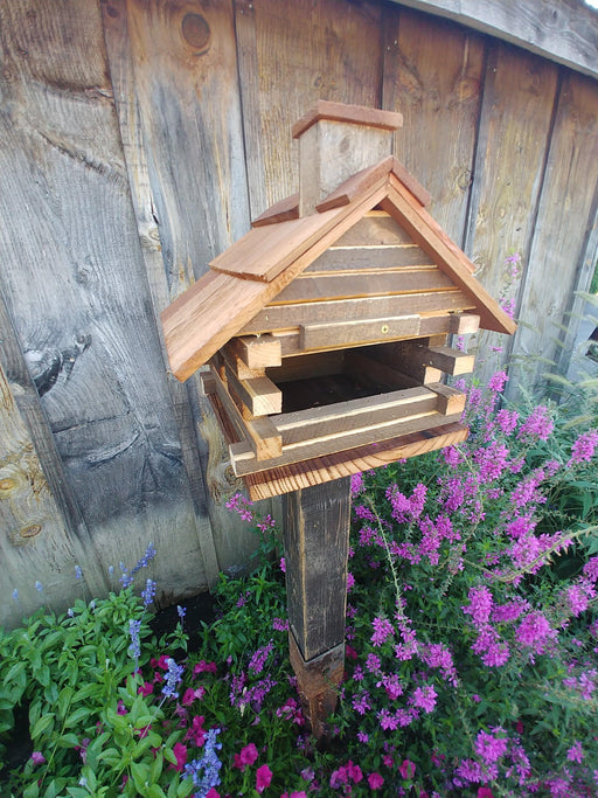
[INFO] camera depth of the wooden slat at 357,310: 44.4 cm
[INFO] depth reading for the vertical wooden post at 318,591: 63.3 cm
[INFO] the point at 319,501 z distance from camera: 56.3 cm
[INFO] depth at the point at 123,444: 79.4 cm
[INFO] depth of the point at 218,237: 72.6 cm
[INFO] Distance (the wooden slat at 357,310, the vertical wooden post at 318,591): 43.3 cm
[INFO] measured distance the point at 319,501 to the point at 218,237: 48.0 cm
